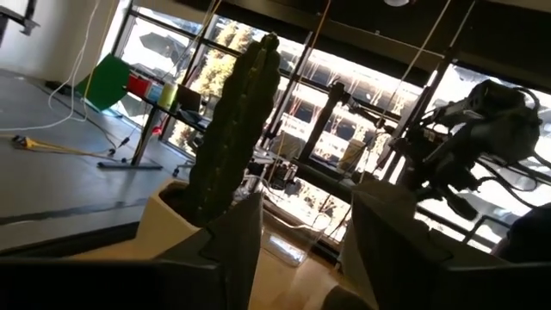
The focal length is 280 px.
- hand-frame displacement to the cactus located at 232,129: Left 6.5 cm, down 2.6 cm and forward 22.5 cm.
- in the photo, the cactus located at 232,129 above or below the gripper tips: Above.
